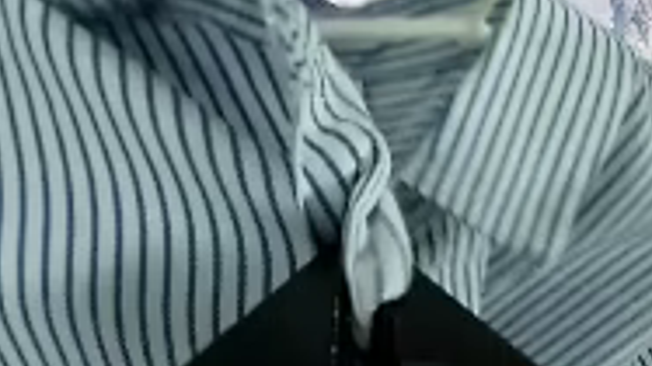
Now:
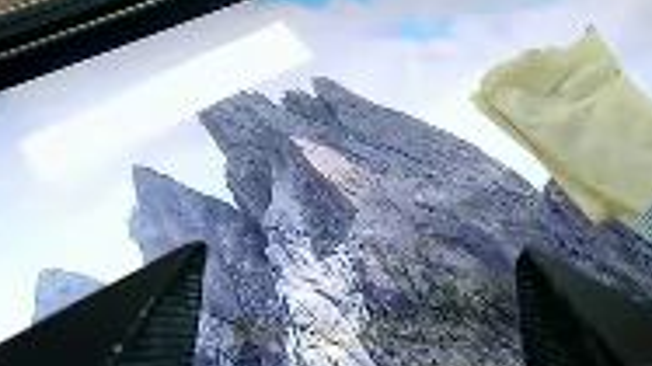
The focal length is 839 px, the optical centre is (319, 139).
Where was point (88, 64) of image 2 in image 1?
out of view
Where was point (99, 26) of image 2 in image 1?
out of view
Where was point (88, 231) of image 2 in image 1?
out of view
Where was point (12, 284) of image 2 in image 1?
out of view
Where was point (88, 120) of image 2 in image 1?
out of view
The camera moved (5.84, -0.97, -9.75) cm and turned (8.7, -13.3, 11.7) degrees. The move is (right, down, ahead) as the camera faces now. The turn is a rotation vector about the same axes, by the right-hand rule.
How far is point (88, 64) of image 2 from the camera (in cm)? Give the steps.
Same point in image 1: out of view, so can't triangulate
Depth ≈ 89.1 cm
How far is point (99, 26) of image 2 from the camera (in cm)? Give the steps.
Same point in image 1: out of view, so can't triangulate
Depth ≈ 88.0 cm
